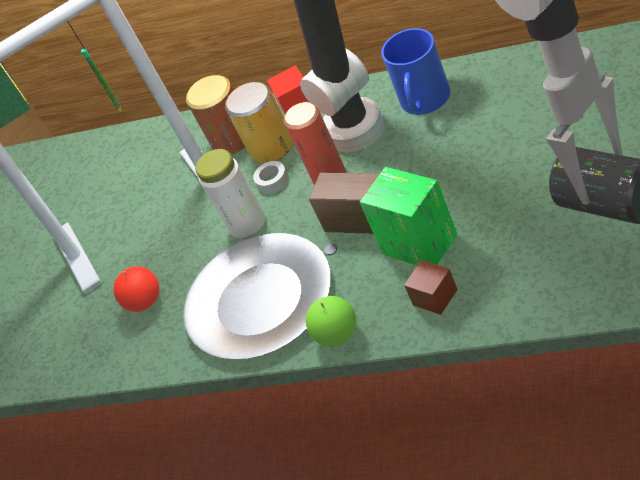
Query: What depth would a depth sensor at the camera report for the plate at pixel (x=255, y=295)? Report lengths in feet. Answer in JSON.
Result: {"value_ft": 5.4}
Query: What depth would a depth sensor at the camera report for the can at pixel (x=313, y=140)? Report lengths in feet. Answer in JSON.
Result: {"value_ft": 5.4}
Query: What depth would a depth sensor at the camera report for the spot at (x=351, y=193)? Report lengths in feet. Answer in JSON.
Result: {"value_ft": 5.2}
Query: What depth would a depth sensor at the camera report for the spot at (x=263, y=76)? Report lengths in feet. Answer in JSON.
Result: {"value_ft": 7.1}
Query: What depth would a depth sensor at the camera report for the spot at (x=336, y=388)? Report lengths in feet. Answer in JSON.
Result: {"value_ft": 8.3}
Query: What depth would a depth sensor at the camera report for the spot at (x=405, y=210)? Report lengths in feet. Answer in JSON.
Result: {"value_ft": 4.9}
